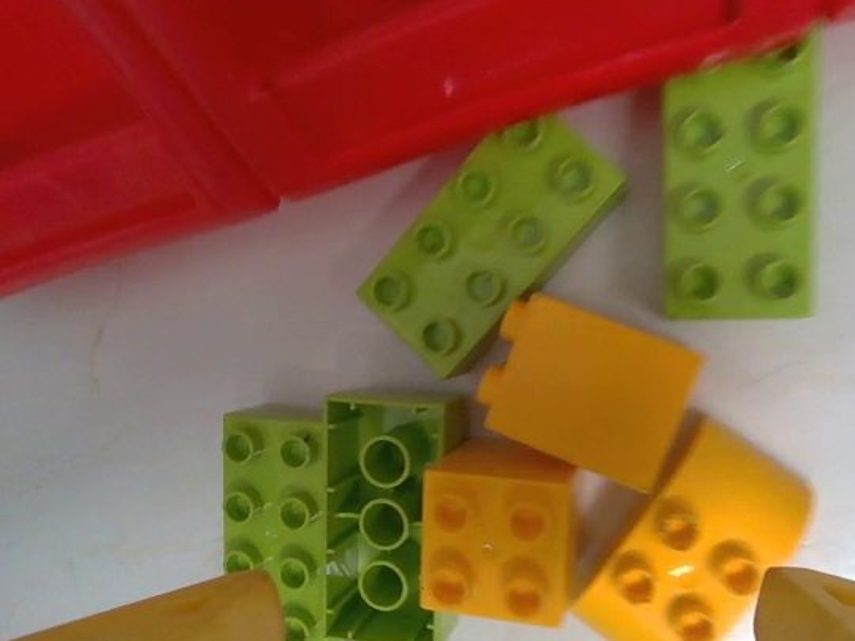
In a pixel editor, which arrow, right or left, would you hold to drag a marker placed on the smooth-faced orange-yellow block at [594, 390] over to the overturned lime brick at [387, 524]?
left
To pass between the studded lime brick at [262, 507] and the rounded orange-yellow brick at [697, 545] without going around either, which side of the studded lime brick at [262, 507] should the fingers skim past, right or left?
right
After turning the image 90 degrees clockwise, is the studded lime brick at [262, 507] below or above the straight lime brick at [740, 198]?
above
